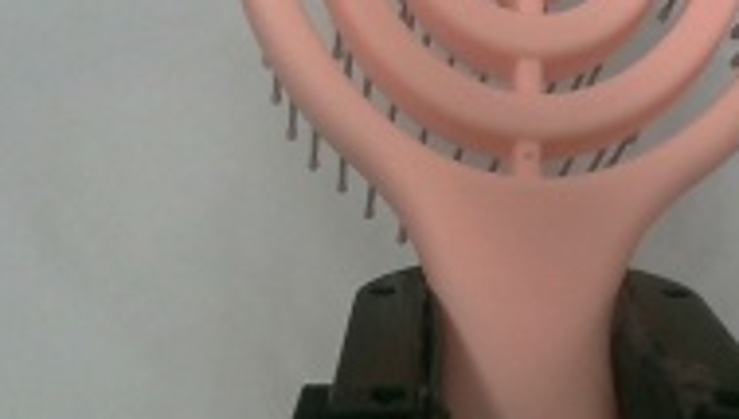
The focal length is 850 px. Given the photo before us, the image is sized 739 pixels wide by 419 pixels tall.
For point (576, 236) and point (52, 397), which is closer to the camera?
point (576, 236)

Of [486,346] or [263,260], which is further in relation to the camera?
[263,260]

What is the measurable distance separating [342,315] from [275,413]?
2.4 centimetres

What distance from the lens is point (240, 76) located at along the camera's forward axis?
8.11 inches

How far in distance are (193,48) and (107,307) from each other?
6.6cm

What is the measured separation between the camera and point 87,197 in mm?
192

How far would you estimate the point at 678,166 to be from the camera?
86 mm

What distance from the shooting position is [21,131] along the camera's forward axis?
0.20 m

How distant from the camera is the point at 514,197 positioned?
0.08 metres

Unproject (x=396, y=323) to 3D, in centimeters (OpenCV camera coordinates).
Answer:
(0.3, 1.1, 7.8)

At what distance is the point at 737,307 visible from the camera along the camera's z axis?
0.18 meters

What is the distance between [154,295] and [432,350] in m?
0.12

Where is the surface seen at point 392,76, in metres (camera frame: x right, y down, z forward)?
(0.003, -0.013, 0.089)

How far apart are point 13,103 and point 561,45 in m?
0.15

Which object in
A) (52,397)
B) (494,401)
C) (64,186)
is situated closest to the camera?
(494,401)

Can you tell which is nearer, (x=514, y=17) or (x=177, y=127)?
(x=514, y=17)

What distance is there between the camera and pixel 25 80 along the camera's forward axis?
207 millimetres

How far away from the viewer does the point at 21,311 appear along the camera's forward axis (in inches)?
7.12

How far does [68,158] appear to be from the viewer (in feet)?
0.65

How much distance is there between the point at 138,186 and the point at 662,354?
14.6 centimetres

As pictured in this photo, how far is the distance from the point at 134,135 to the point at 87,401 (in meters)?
0.06

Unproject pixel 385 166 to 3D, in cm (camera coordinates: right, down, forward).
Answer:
(0.2, -0.4, 8.5)

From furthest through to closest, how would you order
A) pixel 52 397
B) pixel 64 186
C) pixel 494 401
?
pixel 64 186, pixel 52 397, pixel 494 401
